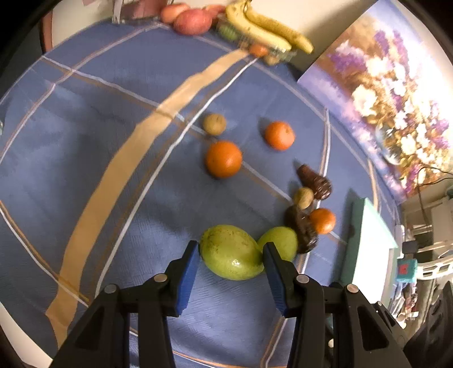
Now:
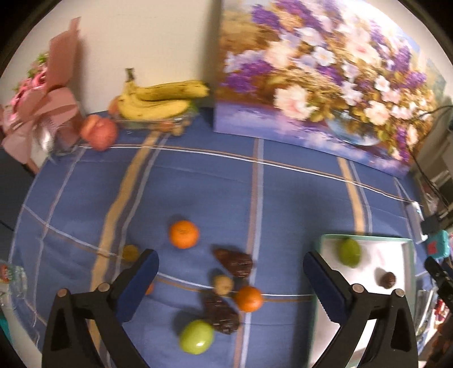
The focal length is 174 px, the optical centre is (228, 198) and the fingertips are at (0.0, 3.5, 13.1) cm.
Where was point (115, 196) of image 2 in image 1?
[203, 70]
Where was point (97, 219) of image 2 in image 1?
[179, 76]
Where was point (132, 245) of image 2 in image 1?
[221, 116]
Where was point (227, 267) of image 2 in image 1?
[306, 184]
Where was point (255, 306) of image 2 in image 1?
[327, 229]
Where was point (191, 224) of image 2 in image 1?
[291, 130]
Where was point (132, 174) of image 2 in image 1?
[222, 65]
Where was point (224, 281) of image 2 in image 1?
[309, 195]
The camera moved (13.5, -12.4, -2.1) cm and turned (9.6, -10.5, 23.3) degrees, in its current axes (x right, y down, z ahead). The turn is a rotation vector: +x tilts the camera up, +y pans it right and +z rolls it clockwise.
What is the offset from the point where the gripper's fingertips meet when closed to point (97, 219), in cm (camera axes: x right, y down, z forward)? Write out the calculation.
Same point in image 1: (179, 76)
Lens distortion: too large to triangulate
Depth: about 24.0 cm
Right of the camera: about -23.0 cm
Down from the camera: about 3.6 cm
From the fingertips = (right, down, depth) - fingertips = (-23.0, 3.6, 24.0) - (0.0, 3.5, 13.1) = (-23.0, 0.1, 10.9) cm
Would the fingertips close on that exact spot? no
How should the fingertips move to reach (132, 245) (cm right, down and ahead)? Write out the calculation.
Same point in image 1: (221, 116)
Lens distortion: too large to triangulate
Depth: about 22.7 cm
Right of the camera: about -14.6 cm
Down from the camera: about 7.0 cm
From the fingertips = (right, down, depth) - fingertips = (-14.6, 7.0, 22.7) - (0.0, 3.5, 13.1) = (-14.6, 3.5, 9.6) cm
Would the fingertips close on that exact spot? no
